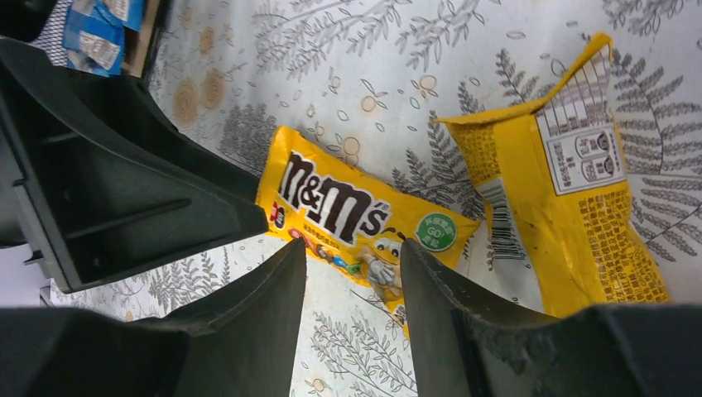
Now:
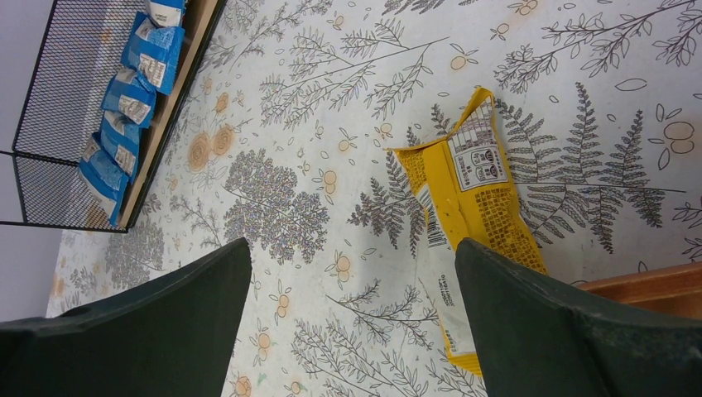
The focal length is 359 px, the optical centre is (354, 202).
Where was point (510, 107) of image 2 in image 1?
[625, 58]
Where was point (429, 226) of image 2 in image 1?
[496, 229]
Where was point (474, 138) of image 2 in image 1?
[582, 115]
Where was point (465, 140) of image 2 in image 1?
[567, 117]
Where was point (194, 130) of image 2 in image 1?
[177, 75]
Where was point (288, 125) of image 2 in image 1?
[293, 73]
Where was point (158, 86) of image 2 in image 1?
[124, 19]
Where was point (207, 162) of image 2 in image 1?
[196, 117]
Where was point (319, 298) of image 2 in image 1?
[342, 292]
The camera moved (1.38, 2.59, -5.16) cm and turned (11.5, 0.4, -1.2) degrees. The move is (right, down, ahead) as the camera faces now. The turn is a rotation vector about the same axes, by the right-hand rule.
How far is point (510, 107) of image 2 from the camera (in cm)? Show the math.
Same point in image 1: (625, 58)
Lens distortion: small
With the camera's turn undone = (625, 58) rotated by (-11.5, -0.4, 1.2) degrees = (608, 142)
Parallax in x = 608 - 510 = 98 px
Pixels from centre = 608 - 354 = 254 px
Depth = (focal length * move right - pixels from centre * move ahead) / parallax = (359 * 1.38 - 254 * (-5.16)) / 98 = (495.42 - (-1310.64)) / 98 = 1806.06 / 98 = 18.4 cm
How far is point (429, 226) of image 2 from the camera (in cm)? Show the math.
Same point in image 1: (496, 229)
Lens distortion: small
With the camera's turn undone = (496, 229) rotated by (-11.5, -0.4, 1.2) degrees = (497, 307)
Parallax in y = 307 - 226 = 81 px
Pixels from centre = 307 - 202 = 105 px
Depth = (focal length * move down - pixels from centre * move ahead) / parallax = (359 * 2.59 - 105 * (-5.16)) / 81 = (929.81 - (-541.8)) / 81 = 1471.61 / 81 = 18.2 cm
